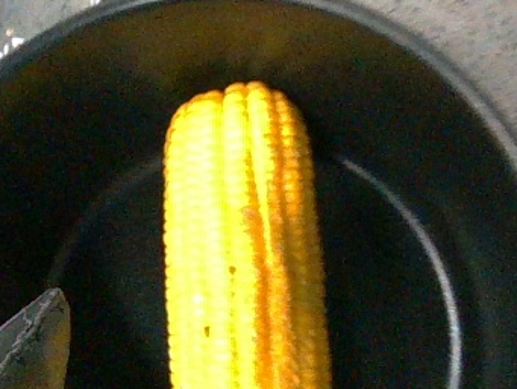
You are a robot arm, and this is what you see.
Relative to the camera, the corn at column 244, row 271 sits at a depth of 6.9 inches.
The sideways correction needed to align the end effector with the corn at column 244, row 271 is 0.6 inches left.
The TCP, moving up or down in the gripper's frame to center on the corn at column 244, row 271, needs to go 1.7 inches down.
